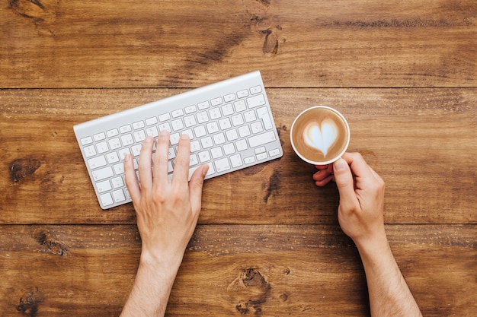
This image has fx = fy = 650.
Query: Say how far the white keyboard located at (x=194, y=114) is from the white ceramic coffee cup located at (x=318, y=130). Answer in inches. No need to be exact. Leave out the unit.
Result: 7
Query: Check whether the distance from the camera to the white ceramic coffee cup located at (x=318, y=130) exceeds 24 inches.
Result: yes
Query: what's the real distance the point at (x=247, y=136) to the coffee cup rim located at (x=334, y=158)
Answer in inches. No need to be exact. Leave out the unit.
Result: 5
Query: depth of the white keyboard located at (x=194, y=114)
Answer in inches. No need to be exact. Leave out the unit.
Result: 39
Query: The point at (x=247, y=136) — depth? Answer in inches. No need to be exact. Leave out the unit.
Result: 39
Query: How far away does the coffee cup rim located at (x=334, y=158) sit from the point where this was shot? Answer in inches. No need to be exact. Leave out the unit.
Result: 36
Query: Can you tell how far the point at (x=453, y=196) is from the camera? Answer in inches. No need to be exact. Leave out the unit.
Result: 40
